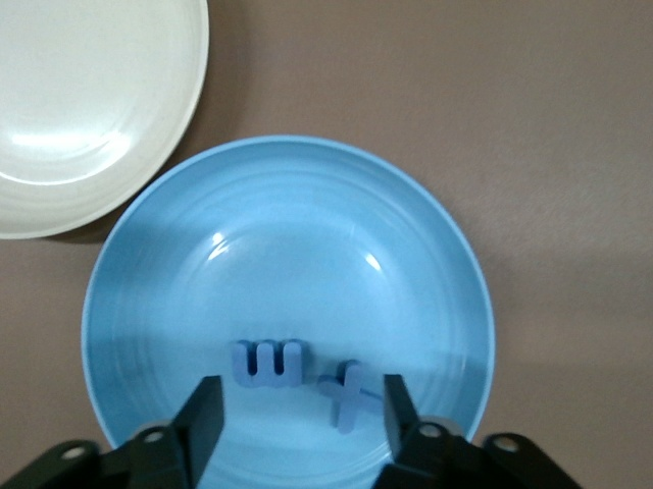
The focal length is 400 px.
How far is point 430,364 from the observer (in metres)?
0.202

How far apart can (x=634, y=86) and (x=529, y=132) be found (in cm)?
5.7

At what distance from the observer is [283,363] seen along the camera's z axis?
209 mm

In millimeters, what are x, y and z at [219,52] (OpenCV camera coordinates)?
(-58, -103, 209)

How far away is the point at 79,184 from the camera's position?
0.212 m

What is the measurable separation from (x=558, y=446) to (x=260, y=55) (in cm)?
26.3

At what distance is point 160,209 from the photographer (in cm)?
19.4

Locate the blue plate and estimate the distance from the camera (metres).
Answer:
[286,233], 0.207 metres

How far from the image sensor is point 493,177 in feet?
0.673

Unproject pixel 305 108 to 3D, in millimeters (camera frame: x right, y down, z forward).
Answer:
(-12, -73, 208)

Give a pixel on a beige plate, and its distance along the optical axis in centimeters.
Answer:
[83,91], 21.2 centimeters

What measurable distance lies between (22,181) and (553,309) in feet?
0.966

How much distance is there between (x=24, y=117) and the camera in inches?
8.43

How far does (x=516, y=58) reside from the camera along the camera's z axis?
0.202m

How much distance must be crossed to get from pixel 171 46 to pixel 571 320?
25.3cm

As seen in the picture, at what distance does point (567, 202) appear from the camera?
204 millimetres
